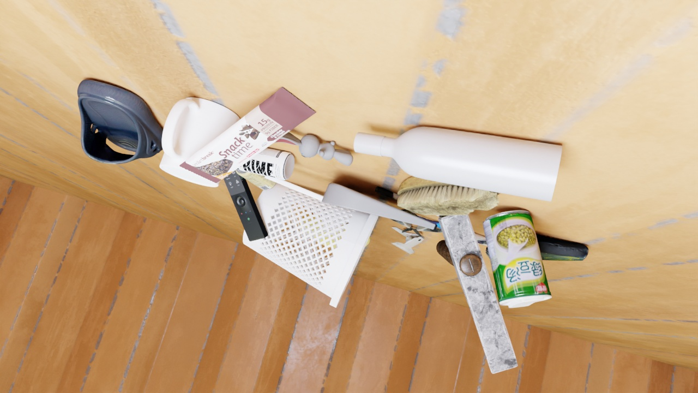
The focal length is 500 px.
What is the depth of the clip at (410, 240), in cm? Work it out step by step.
Edges: (392, 242), (421, 242)
True span across the view ~ 6.2 cm
Span in pixels = 421 - 392 = 29 px
Depth = focal length * true span / span in pixels = 500 * 6.2 / 29 = 106.9 cm
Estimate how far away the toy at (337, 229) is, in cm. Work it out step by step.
Edges: (298, 231), (373, 227)
True span across the view ~ 17.2 cm
Span in pixels = sqrt((373 - 298)**2 + (231 - 227)**2) = 75 px
Depth = focal length * true span / span in pixels = 500 * 17.2 / 75 = 114.7 cm
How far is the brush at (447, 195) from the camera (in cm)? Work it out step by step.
Edges: (398, 188), (495, 207)
True span across the view ~ 12.6 cm
Span in pixels = sqrt((495 - 398)**2 + (207 - 188)**2) = 99 px
Depth = focal length * true span / span in pixels = 500 * 12.6 / 99 = 63.6 cm
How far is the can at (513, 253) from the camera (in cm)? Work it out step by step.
Edges: (505, 211), (528, 306)
True span across the view ~ 13.3 cm
Span in pixels = sqrt((528 - 505)**2 + (306 - 211)**2) = 98 px
Depth = focal length * true span / span in pixels = 500 * 13.3 / 98 = 67.9 cm
